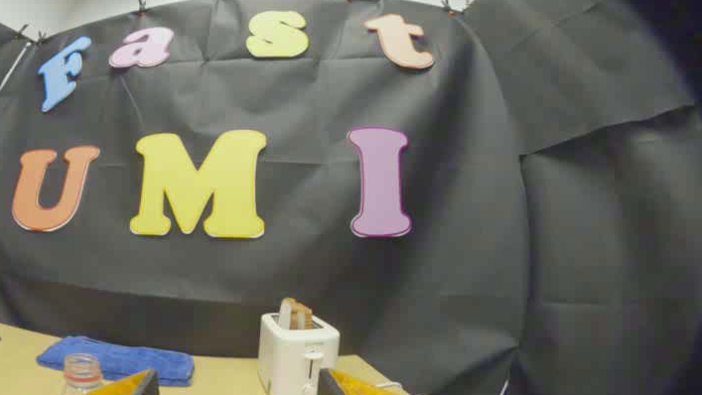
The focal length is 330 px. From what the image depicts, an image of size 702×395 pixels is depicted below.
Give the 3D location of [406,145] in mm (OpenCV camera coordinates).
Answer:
(149, -151, 814)

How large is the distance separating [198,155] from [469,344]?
2.942ft

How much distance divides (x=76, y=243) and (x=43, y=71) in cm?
95.8

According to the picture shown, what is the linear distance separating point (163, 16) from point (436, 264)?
1.356m

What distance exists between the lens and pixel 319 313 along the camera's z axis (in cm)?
73.4

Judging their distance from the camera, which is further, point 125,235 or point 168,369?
point 125,235

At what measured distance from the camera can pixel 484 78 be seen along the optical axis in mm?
880

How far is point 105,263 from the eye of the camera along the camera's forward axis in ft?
2.074

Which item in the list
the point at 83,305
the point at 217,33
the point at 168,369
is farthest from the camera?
the point at 217,33

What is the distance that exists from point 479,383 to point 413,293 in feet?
1.136

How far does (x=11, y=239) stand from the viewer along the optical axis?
22.32 inches

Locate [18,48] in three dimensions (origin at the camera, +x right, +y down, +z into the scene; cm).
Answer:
(-149.5, -99.1, 76.1)

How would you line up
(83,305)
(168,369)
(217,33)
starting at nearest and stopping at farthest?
1. (168,369)
2. (83,305)
3. (217,33)

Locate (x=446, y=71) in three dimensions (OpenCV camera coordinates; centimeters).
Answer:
(31.9, -42.6, 88.1)

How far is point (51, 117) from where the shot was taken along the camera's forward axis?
0.727 m

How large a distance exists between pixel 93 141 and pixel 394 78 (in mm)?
930

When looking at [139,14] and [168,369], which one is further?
[139,14]

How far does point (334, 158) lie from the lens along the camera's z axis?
2.620ft

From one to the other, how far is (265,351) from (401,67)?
0.926 m

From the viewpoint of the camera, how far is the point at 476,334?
70.4 centimetres

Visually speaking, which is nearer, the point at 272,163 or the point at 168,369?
the point at 168,369

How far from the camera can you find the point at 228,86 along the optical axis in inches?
33.40

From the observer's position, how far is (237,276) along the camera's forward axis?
70.0 cm
